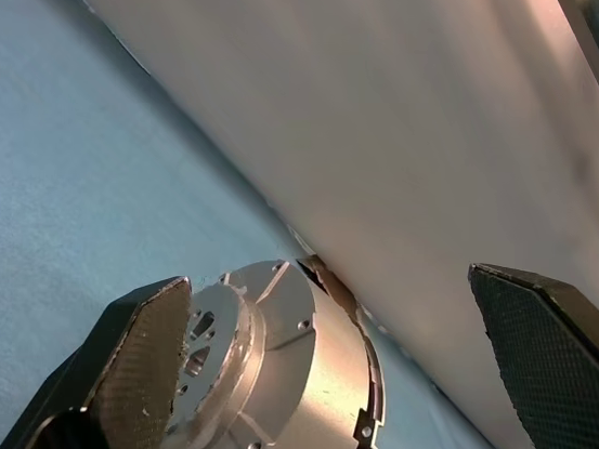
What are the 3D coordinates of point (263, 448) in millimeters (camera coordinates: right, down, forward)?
(-10, 64, 121)

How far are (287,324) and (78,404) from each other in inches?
3.50

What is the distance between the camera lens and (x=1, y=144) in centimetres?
22.0

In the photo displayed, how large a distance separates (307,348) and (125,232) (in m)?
0.175

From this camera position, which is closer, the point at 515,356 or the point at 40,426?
the point at 40,426

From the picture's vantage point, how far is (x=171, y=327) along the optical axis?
90 millimetres

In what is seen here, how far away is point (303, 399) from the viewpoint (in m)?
0.122

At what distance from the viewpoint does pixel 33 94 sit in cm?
26.7

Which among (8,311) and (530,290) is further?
(8,311)

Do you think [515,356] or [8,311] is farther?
[8,311]

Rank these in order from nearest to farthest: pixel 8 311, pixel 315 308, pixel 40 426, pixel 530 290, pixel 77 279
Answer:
pixel 40 426, pixel 530 290, pixel 315 308, pixel 8 311, pixel 77 279

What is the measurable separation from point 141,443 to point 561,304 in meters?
0.075

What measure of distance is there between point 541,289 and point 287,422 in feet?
0.256

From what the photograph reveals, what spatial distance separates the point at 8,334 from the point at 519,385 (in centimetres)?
17.6

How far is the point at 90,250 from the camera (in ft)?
0.748

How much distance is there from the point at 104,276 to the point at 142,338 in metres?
0.168

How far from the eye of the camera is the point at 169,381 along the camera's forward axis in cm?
8.8

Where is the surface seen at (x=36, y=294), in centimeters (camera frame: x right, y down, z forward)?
(-11.5, 3.1, 18.4)

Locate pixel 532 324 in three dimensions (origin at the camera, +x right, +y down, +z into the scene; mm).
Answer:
(43, 18, 80)

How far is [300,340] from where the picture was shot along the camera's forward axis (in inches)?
5.31

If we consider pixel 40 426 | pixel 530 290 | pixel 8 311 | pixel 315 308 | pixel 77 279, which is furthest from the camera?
pixel 77 279

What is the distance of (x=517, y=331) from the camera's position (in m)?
0.085

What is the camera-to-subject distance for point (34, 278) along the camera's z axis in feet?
0.617
